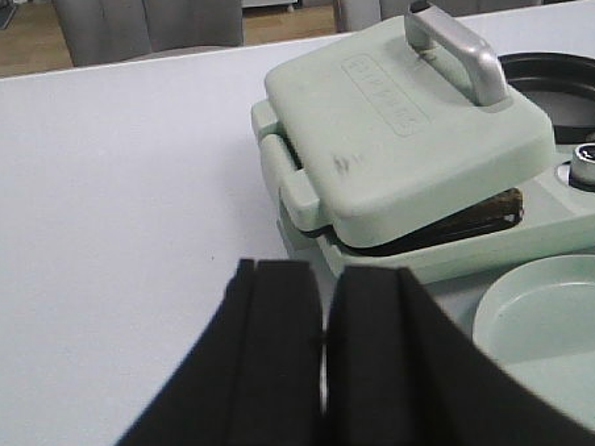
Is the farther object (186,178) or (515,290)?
(186,178)

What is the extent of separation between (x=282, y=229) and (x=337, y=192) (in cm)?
13.5

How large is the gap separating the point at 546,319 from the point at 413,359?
39.8 cm

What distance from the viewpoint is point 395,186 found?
41.9cm

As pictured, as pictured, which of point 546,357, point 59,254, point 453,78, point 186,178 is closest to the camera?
point 546,357

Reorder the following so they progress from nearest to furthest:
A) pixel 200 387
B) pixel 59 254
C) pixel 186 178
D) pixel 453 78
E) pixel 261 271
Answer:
pixel 200 387 → pixel 261 271 → pixel 453 78 → pixel 59 254 → pixel 186 178

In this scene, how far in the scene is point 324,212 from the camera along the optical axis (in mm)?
444

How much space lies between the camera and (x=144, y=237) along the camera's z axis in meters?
0.572

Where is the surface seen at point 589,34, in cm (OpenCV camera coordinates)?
(41.8, -26.9, 89.0)

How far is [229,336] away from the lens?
0.092 metres

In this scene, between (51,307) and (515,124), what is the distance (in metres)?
0.365

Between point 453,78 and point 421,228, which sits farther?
point 453,78

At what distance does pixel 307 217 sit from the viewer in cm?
44.8

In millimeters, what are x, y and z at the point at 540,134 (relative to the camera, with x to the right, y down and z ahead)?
(160, -58, 416)

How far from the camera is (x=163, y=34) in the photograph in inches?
68.90

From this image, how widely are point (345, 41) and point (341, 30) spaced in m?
0.786

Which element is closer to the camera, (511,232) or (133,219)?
(511,232)

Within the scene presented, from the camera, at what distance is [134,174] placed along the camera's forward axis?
0.659 metres

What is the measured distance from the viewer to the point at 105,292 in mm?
518

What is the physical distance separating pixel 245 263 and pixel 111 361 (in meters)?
0.376

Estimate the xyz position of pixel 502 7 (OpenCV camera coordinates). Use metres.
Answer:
(0.456, -0.479, 1.383)

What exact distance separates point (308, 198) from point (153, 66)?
1.718ft

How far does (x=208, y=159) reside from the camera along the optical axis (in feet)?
2.211
